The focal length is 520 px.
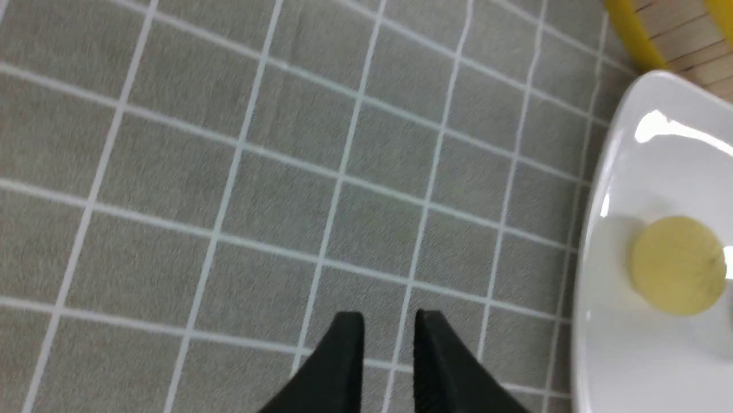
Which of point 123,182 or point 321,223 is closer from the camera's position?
point 123,182

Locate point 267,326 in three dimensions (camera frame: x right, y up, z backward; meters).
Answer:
(-0.045, -0.051, -0.230)

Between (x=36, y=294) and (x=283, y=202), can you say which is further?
(x=283, y=202)

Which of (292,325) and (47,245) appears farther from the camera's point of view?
(292,325)

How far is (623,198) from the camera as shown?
31.1cm

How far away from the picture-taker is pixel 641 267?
294 mm

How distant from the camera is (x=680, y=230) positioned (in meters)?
0.29

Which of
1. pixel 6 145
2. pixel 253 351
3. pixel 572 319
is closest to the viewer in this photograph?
pixel 6 145

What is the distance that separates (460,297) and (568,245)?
81 mm

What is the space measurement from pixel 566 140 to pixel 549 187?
0.03 meters

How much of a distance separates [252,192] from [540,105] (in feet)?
0.59

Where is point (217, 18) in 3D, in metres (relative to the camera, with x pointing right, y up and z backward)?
(-0.067, 0.086, -0.230)

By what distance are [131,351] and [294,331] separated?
67 mm

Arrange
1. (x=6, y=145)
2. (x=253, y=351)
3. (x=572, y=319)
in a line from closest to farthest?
1. (x=6, y=145)
2. (x=253, y=351)
3. (x=572, y=319)

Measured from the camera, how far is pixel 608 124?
0.33 m

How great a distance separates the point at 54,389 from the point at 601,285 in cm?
27.2

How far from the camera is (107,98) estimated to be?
21.0cm

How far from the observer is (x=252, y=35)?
23.6cm

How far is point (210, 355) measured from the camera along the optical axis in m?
0.22

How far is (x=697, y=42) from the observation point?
29.6cm

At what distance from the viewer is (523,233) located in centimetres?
29.4

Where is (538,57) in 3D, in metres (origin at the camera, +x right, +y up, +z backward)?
(0.101, 0.092, -0.309)

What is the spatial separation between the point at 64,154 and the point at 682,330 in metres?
0.35
